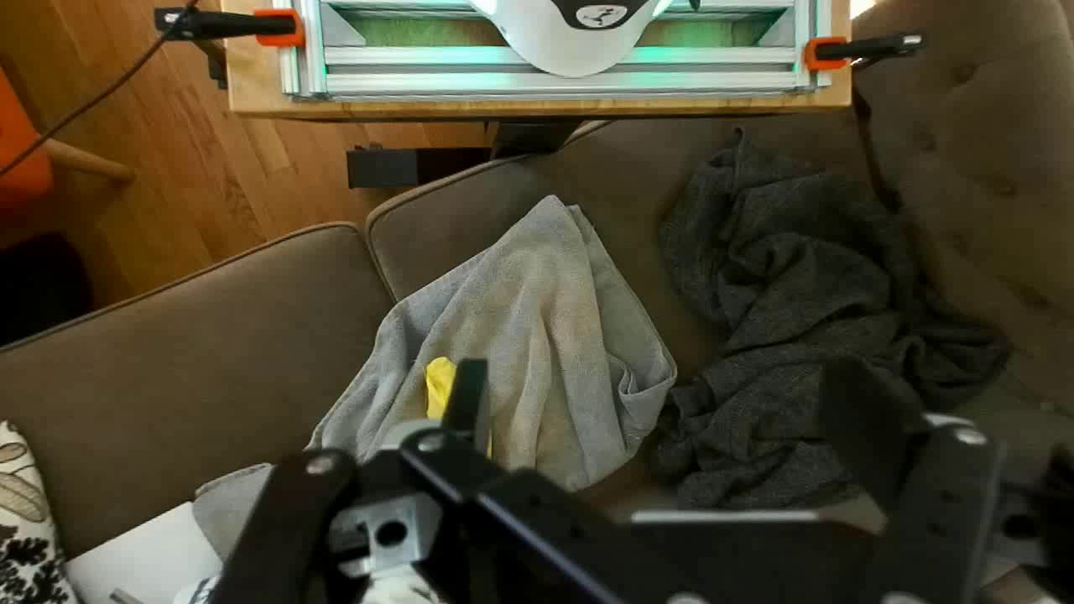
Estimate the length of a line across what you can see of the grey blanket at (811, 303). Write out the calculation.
Actual span ≈ 47.6 cm
Edges: (659, 440), (899, 225)
Span in the image = sqrt((899 - 659)^2 + (440 - 225)^2) = 322 px
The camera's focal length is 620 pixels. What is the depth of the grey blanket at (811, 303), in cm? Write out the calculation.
Distance from the camera = focal length * actual span / span in the image = 620 * 47.6 / 322 = 91.7 cm
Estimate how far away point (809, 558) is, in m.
0.09
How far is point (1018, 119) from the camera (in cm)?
68.5
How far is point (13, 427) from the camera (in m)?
0.85
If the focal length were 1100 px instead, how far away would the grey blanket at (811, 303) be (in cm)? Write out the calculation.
Distance from the camera = focal length * actual span / span in the image = 1100 * 47.6 / 322 = 162.6 cm
